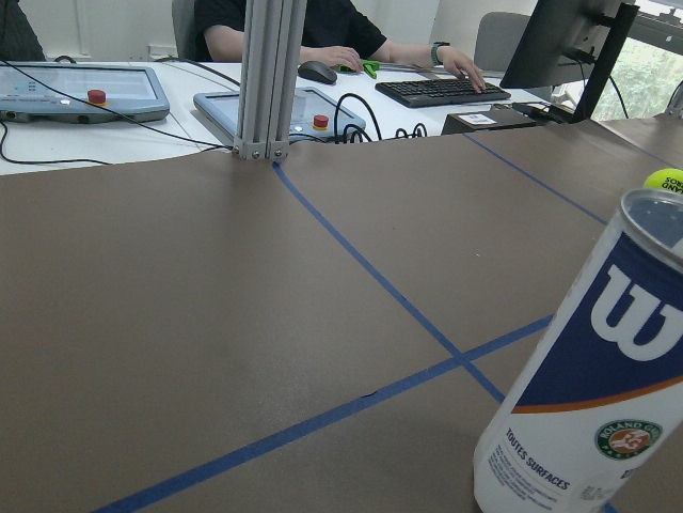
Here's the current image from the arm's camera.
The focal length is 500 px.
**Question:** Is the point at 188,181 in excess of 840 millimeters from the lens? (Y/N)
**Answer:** N

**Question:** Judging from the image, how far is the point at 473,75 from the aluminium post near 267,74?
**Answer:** about 1039 millimeters

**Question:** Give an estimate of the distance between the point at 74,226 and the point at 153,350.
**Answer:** about 179 millimeters

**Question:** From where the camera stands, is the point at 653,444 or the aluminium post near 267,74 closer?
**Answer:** the point at 653,444

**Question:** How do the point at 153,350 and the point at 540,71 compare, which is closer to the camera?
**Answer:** the point at 153,350

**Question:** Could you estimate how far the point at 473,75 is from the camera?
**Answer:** about 1450 millimeters

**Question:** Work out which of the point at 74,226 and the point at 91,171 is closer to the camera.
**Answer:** the point at 74,226

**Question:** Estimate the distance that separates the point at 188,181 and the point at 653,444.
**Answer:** about 502 millimeters

